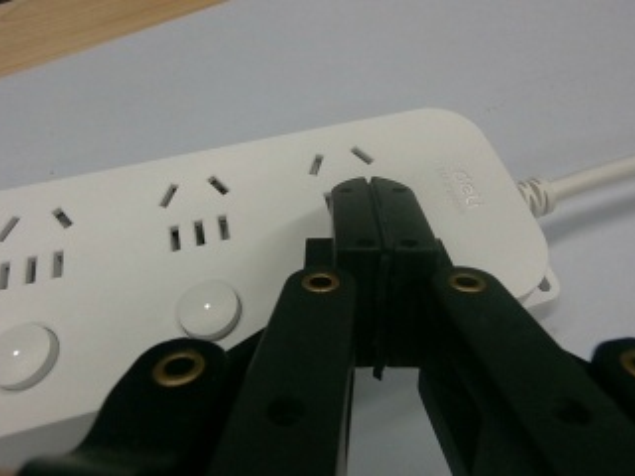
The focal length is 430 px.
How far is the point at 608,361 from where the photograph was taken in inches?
2.33

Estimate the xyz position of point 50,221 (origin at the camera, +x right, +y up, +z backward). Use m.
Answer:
(-0.071, 0.005, -0.118)

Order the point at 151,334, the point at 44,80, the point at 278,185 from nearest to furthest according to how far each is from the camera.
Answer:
1. the point at 151,334
2. the point at 278,185
3. the point at 44,80

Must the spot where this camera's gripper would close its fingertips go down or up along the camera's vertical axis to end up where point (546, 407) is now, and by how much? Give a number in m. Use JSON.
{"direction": "down", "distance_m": 0.019}

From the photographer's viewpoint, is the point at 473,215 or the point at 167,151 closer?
the point at 473,215

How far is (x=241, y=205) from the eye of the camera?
0.388 ft

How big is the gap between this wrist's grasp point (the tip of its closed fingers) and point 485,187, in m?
0.036

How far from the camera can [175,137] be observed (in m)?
0.178

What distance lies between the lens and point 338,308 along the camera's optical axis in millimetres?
70

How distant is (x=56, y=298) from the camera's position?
0.106 meters

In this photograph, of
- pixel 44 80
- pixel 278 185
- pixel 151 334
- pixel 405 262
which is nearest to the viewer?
pixel 405 262

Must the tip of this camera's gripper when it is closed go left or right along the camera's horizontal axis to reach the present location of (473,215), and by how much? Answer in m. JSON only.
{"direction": "right", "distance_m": 0.026}

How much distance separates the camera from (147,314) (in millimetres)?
104

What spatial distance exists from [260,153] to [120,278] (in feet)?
0.167

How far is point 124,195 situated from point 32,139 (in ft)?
0.288

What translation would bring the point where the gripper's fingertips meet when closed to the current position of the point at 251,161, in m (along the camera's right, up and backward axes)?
(-0.035, 0.024, -0.015)

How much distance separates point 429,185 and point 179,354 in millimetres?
82

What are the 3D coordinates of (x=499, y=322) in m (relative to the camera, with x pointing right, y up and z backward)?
(0.028, -0.013, -0.065)

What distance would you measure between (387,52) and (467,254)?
131mm

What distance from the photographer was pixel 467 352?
0.062 meters

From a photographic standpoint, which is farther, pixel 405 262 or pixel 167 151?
pixel 167 151

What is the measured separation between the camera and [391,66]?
197 millimetres

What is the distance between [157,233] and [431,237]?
7.1 centimetres

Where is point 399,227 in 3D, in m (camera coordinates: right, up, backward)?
(0.017, 0.002, -0.087)

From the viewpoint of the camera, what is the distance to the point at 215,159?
0.127m

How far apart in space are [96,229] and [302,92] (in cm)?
10.9

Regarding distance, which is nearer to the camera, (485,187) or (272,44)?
(485,187)
